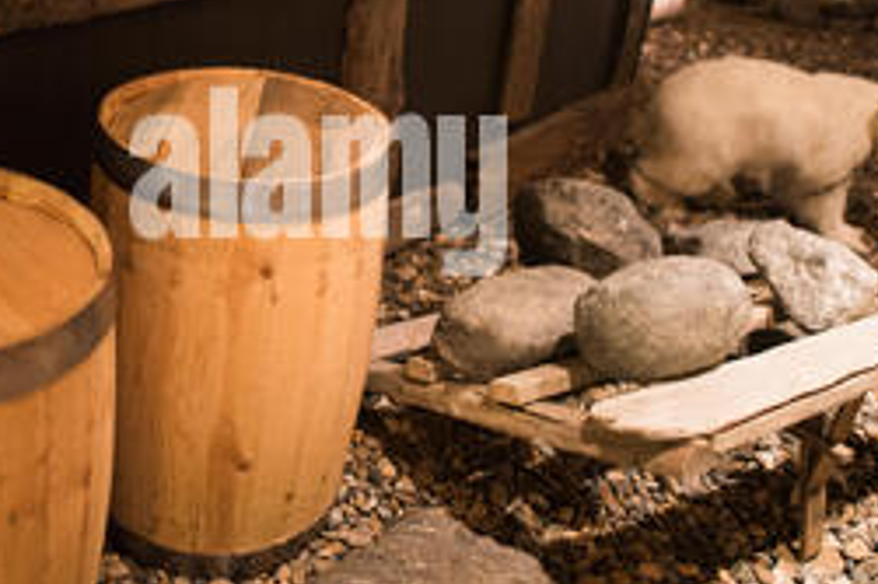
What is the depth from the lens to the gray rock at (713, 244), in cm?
363.3
